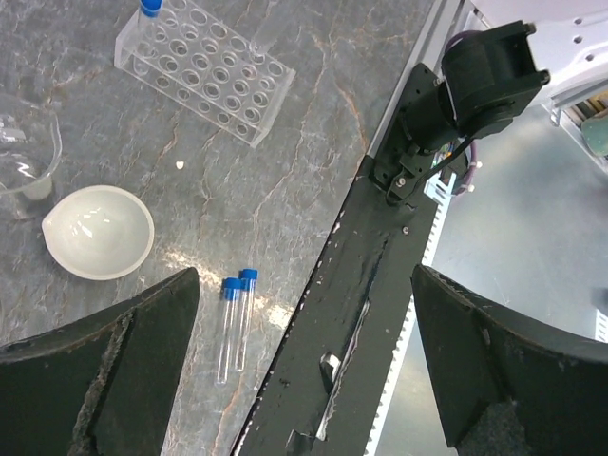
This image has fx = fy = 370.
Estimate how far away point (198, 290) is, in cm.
15.0
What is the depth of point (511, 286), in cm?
48.5
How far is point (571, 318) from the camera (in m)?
0.538
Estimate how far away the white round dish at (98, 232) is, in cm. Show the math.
Real span ≈ 6.5 cm
Edges: (64, 268), (136, 196)
Span in the image = √((136 - 64)² + (268 - 196)²) = 102 px
Depth = focal length · real span / span in the image = 370 · 6.5 / 102 = 23.6 cm
